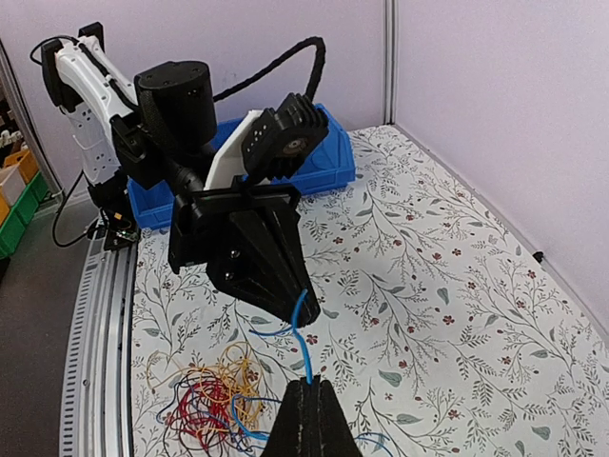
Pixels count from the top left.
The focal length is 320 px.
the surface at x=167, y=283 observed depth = 52.8 cm
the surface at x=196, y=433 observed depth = 33.6 cm
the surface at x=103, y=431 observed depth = 32.7 cm
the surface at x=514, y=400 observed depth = 32.1 cm
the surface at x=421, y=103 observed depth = 78.0 cm
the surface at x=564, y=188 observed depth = 42.5 cm
